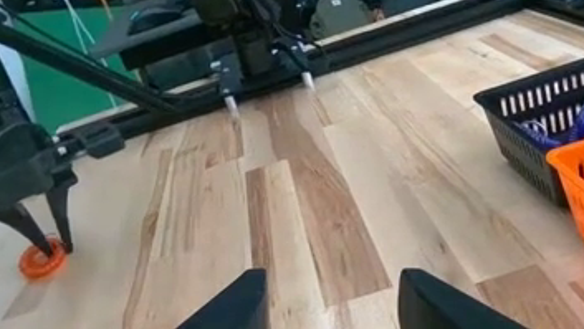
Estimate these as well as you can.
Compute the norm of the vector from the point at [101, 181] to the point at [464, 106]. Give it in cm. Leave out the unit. 41
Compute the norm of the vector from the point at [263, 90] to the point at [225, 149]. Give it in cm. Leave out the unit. 15
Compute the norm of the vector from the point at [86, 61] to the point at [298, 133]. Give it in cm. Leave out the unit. 32
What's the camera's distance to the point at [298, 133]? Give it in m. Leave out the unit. 0.58
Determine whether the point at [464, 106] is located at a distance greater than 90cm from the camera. Nope.
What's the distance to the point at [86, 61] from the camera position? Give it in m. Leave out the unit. 0.71
